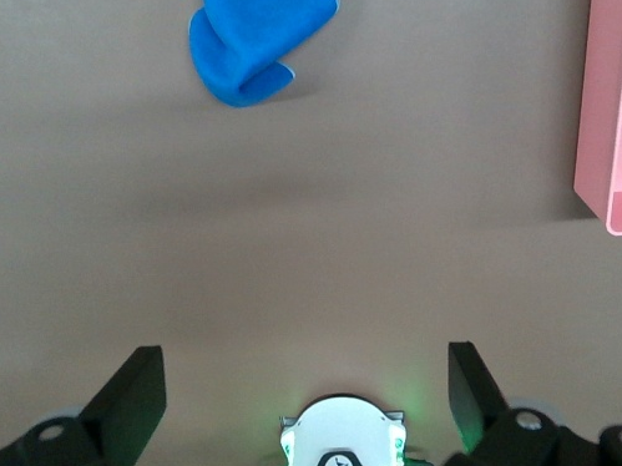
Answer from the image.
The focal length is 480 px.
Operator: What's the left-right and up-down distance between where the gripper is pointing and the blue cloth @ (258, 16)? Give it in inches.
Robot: Left: 2.8 inches; up: 7.2 inches.
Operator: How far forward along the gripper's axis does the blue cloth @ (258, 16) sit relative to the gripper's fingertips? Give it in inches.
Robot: Approximately 14.0 inches.
